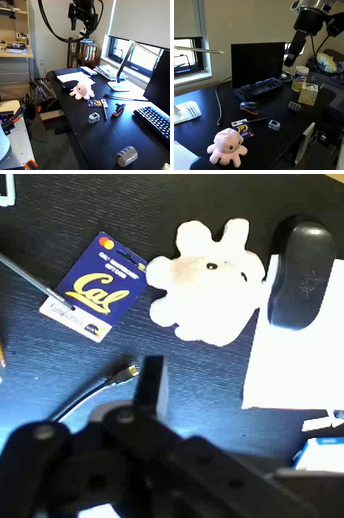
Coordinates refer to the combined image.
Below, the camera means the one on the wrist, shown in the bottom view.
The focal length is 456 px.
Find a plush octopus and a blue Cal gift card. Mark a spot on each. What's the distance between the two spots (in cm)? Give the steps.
Plush octopus: at (205, 284), depth ≈ 53.8 cm
Blue Cal gift card: at (96, 284), depth ≈ 58.7 cm
Difference across the image ≈ 14.0 cm
Depth difference = 58.7 - 53.8 = 4.9 cm
Straight-line distance = √(difference across the image² + depth difference²) = √(14.0² + 4.9²) = 14.8 cm
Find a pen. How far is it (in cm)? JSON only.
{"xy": [15, 266], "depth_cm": 54.1}
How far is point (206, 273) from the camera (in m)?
0.539
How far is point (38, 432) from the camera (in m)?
0.105
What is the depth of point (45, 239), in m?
0.540
